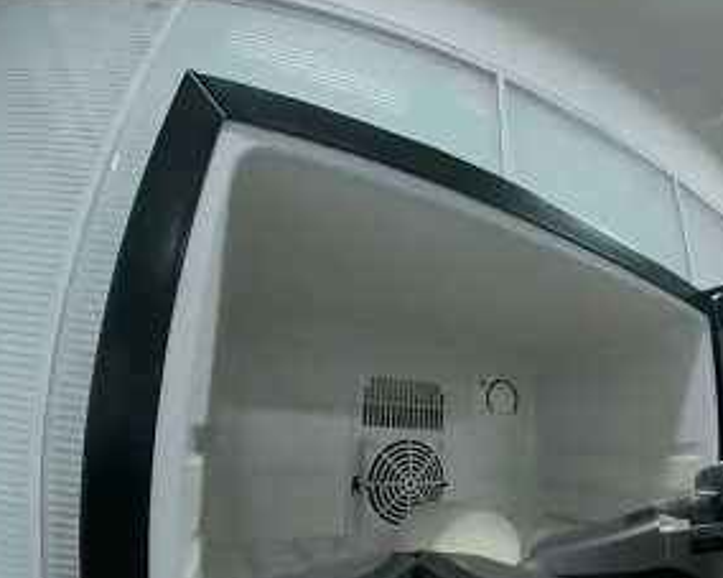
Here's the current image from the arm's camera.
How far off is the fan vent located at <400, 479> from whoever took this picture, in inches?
12.3 in
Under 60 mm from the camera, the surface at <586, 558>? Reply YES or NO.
NO
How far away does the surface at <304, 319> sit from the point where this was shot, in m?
0.315 m
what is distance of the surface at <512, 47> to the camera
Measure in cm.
146.7 cm
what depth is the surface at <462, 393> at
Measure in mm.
375 mm
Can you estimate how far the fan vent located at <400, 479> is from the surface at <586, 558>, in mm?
203 mm
